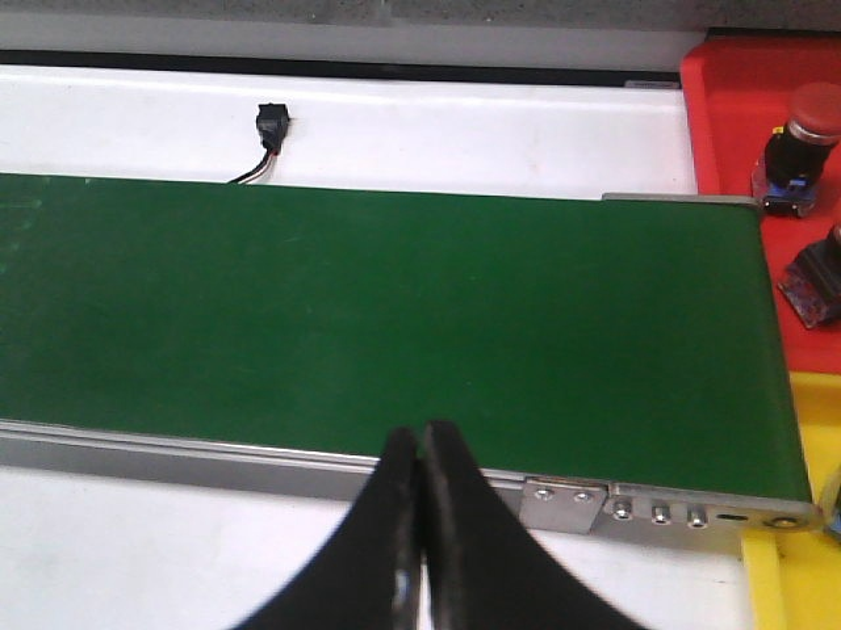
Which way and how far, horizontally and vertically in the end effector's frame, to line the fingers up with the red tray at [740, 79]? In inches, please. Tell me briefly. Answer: It's 8.7 in to the right and 2.2 in up.
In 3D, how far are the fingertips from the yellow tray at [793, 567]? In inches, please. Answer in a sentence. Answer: Right now, the yellow tray at [793, 567] is 10.5 in from the gripper tips.
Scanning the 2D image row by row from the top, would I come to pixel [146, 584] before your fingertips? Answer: No.
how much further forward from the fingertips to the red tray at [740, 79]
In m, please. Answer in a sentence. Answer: Depth-wise, along the approach, the red tray at [740, 79] lies in front of the fingers by 0.387 m.
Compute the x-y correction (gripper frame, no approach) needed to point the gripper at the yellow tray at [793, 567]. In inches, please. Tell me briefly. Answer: Move 6.6 in to the right and 5.9 in down.
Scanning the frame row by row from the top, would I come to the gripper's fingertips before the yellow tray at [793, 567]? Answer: Yes.
